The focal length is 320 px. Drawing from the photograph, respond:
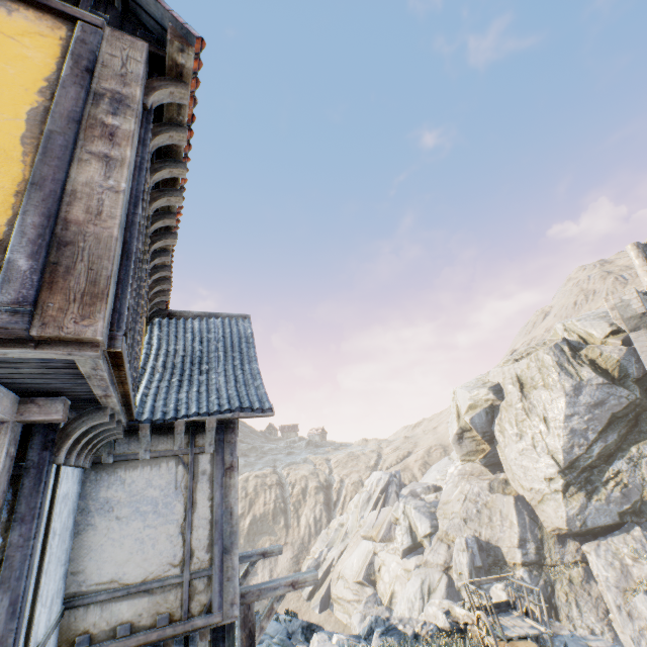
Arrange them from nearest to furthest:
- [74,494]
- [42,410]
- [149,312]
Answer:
[42,410] → [74,494] → [149,312]

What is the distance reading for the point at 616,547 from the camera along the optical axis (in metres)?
21.9

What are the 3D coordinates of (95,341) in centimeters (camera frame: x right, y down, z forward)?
(-143, 11, 202)

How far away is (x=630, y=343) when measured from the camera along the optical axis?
2603 cm

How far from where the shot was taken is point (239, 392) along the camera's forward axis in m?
6.34

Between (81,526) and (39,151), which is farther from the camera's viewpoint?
(81,526)

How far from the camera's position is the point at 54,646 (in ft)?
13.4

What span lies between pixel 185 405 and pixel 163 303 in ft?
9.73

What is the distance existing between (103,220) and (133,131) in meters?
0.94

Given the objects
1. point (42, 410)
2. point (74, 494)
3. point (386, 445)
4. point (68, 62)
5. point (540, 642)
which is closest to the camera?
point (68, 62)

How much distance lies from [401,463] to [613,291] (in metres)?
57.8

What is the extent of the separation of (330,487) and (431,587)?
1214 inches

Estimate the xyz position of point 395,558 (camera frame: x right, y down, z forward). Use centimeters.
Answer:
(711, 2313, 3183)

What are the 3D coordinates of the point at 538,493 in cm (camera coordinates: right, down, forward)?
(1763, 1398, 2655)

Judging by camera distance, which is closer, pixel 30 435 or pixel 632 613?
pixel 30 435

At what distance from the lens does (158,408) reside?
216 inches

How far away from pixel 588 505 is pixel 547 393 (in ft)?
27.2

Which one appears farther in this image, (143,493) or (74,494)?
(143,493)

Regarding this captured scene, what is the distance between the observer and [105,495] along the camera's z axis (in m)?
4.98

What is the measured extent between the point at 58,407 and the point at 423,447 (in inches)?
2660

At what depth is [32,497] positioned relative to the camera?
9.49ft

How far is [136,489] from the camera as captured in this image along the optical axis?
515 centimetres

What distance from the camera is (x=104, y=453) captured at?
202 inches
